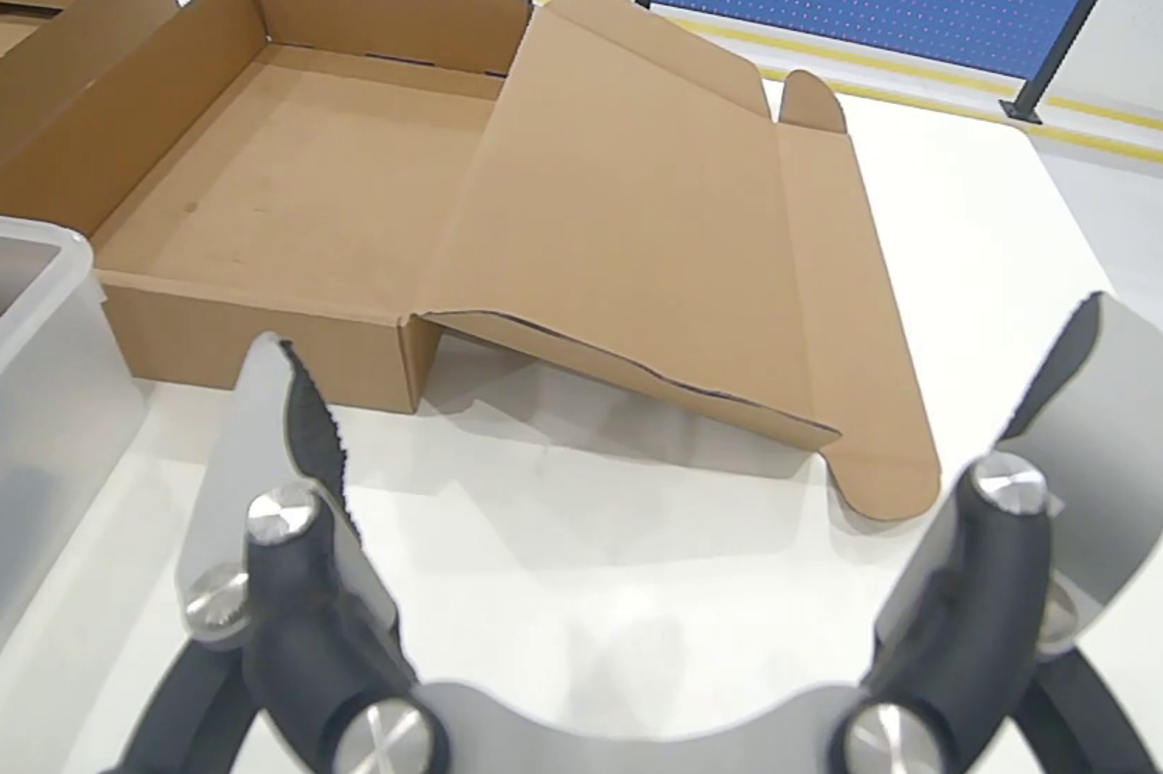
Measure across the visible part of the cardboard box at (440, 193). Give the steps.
Real size ≈ 47.7 cm
Edge pixels: (54, 119), (887, 280)
Size in pixels = √((887 − 54)² + (280 − 119)²) = 848 px
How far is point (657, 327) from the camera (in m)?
0.326
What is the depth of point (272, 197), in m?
0.397
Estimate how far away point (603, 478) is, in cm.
30.7
